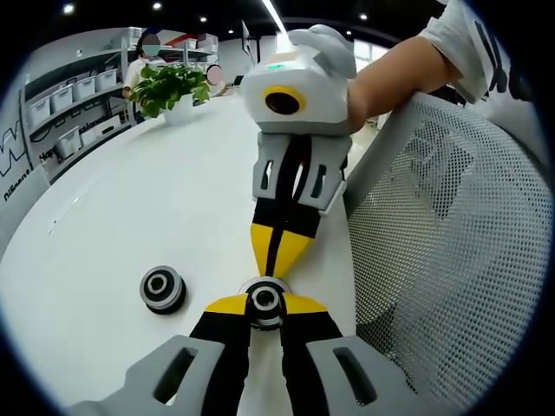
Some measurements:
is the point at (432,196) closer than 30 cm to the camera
yes
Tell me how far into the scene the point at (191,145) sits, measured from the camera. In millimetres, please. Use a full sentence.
The camera is separated from the point at (191,145) by 414 mm.
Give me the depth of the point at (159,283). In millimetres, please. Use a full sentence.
Relative to the camera, the point at (159,283) sits at a depth of 123 mm.
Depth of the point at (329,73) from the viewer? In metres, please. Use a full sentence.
From the viewpoint of this photo, the point at (329,73) is 0.089 m away.
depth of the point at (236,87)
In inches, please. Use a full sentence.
The z-distance from the camera to the point at (236,87) is 61.1 in.
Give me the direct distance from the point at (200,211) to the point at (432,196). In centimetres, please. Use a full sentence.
The 3D distance between the point at (200,211) and the point at (432,196) comes to 26.5 cm.
